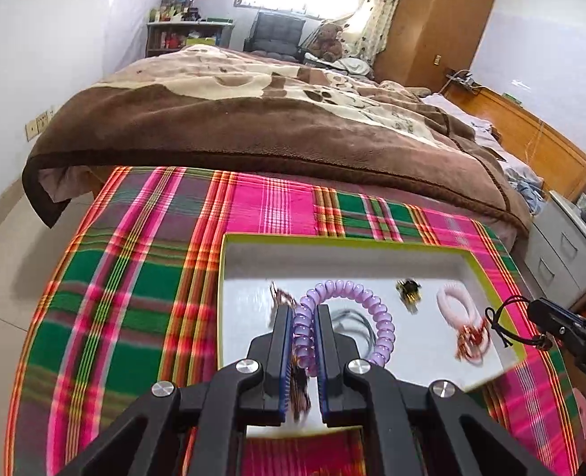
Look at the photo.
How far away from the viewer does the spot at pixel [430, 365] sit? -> 0.20 metres.
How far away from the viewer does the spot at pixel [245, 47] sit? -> 2.03 metres.
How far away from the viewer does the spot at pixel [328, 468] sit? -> 0.13 metres.
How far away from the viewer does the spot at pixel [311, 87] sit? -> 0.95 metres.
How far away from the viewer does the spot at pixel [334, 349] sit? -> 0.09 metres.
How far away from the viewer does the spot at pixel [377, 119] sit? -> 0.92 metres.
